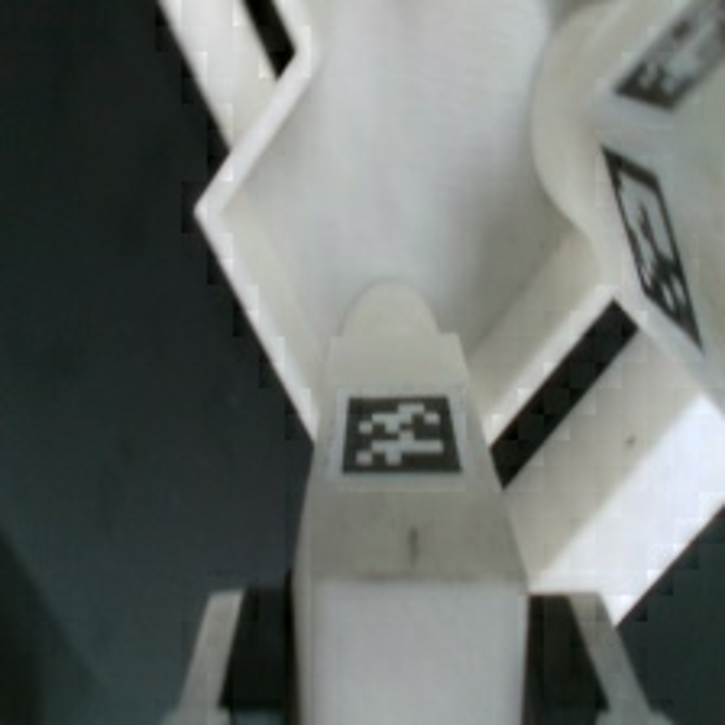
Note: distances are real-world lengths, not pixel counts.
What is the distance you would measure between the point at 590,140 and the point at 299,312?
80 mm

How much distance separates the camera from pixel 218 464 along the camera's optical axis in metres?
0.160

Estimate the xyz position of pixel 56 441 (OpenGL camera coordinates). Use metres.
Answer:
(-0.096, -0.015, -0.159)

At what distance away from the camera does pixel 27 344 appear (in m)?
0.153

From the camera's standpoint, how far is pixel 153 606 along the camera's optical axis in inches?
6.69

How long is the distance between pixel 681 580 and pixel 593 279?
0.284 ft

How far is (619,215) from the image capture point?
9.6 cm

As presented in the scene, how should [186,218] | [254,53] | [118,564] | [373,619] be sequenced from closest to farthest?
[373,619] → [254,53] → [186,218] → [118,564]

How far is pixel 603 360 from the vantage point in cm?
15.4

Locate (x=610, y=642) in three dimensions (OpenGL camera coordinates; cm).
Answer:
(3.5, -2.3, -7.5)

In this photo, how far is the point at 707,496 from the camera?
0.133 m

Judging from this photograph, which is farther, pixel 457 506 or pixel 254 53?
pixel 254 53

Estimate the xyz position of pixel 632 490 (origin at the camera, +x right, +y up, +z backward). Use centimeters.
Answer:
(7.0, -2.0, -13.5)

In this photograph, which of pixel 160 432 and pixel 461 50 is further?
pixel 160 432

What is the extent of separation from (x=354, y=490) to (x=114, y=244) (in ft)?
0.343

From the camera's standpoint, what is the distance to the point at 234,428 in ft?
0.519

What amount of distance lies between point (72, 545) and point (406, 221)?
0.122m

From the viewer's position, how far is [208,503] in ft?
0.535

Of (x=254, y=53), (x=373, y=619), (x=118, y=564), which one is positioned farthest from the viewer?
(x=118, y=564)

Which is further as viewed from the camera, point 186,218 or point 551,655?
point 186,218

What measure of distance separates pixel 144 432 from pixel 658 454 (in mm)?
147

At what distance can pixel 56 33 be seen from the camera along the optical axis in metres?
0.136

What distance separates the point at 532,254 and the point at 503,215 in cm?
1.1
